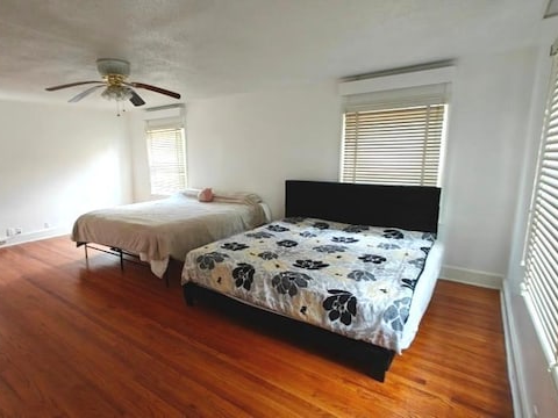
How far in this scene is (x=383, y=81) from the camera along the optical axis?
349 centimetres

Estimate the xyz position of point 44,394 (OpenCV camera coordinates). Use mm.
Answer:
(-1412, 1118, 1699)

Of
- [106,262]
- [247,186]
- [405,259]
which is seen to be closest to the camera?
[405,259]

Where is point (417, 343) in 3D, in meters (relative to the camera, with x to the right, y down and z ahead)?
(1.03, 1.01, 2.45)

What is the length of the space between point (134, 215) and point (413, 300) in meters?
3.19

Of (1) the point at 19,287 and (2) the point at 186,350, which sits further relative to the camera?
(1) the point at 19,287

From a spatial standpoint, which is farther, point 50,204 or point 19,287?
point 50,204

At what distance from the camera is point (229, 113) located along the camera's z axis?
4779 mm

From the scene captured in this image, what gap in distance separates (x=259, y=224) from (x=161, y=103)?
2832 millimetres

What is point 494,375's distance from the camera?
6.96ft

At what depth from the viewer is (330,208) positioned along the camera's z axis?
3.90m

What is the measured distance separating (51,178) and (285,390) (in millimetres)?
5205

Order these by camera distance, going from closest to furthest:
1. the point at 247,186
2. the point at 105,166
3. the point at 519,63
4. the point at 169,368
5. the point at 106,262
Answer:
1. the point at 169,368
2. the point at 519,63
3. the point at 106,262
4. the point at 247,186
5. the point at 105,166

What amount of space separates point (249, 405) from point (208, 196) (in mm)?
3420

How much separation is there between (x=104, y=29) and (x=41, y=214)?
13.7 ft

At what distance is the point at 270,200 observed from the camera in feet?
15.2

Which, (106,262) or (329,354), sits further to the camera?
(106,262)

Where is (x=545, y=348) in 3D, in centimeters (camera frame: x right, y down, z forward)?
(121, 64, 157)

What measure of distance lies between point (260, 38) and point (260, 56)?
44 cm

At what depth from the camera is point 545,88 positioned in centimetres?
260

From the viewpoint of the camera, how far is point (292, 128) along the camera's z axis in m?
4.27

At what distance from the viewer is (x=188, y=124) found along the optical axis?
17.1 ft

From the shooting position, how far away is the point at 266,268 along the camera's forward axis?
2.39 m
